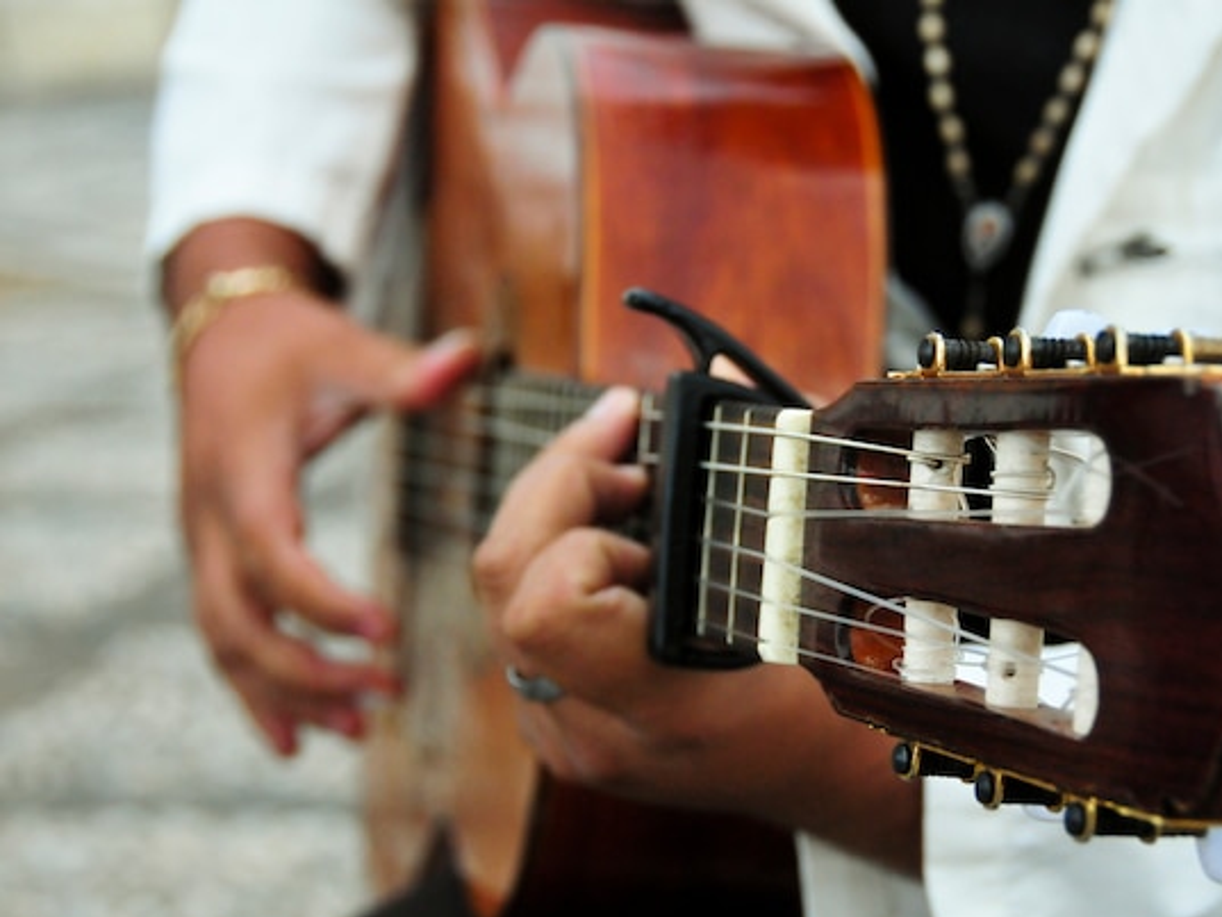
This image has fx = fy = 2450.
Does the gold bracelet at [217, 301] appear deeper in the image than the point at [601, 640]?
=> Yes.
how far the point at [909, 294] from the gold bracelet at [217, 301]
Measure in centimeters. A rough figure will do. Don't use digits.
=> Thirty-one centimetres.
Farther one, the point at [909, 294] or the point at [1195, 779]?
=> The point at [909, 294].
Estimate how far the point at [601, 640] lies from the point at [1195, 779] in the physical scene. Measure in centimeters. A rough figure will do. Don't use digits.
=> Twenty centimetres.
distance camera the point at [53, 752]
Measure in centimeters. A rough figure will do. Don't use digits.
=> One hundred thirty-seven centimetres.
